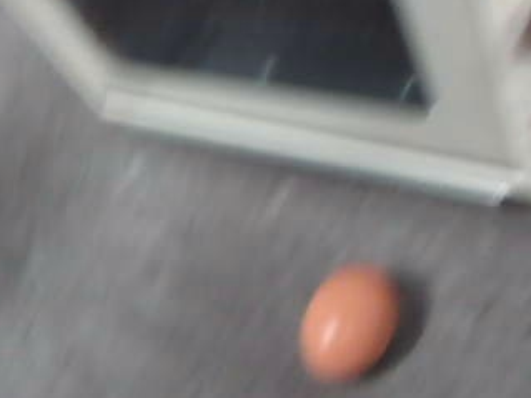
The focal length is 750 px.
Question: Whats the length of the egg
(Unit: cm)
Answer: About 6.2 cm

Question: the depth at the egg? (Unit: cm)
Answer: About 34.5 cm

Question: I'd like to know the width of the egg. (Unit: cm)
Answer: About 4.4 cm

